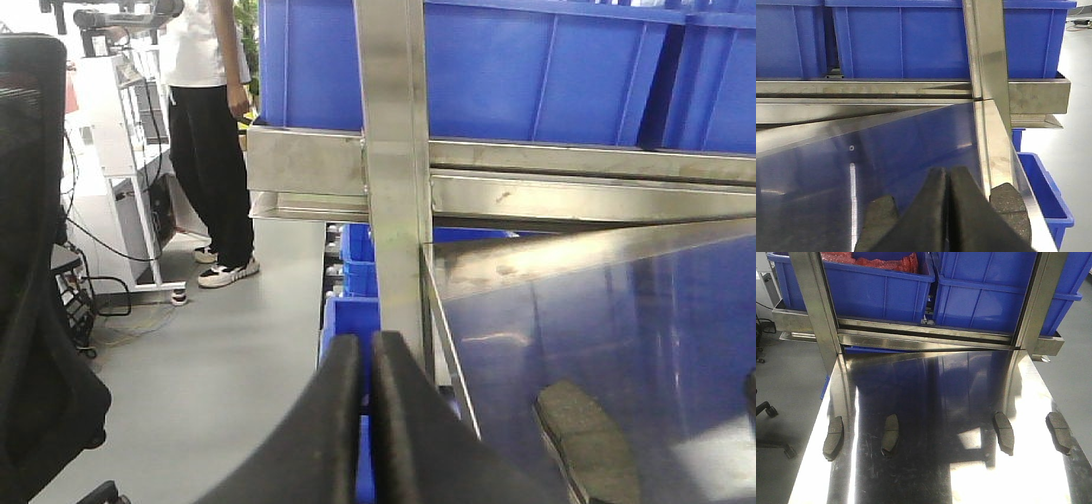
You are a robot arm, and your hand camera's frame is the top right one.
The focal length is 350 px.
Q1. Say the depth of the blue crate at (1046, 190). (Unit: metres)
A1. 1.090 metres

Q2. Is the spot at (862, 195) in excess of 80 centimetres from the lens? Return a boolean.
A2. False

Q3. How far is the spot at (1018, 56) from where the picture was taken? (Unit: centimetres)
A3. 70.3 centimetres

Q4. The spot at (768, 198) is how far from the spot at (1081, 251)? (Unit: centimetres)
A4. 118.3 centimetres

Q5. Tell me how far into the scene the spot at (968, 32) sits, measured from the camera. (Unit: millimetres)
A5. 589 millimetres

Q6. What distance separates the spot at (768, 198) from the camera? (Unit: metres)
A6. 0.429 metres

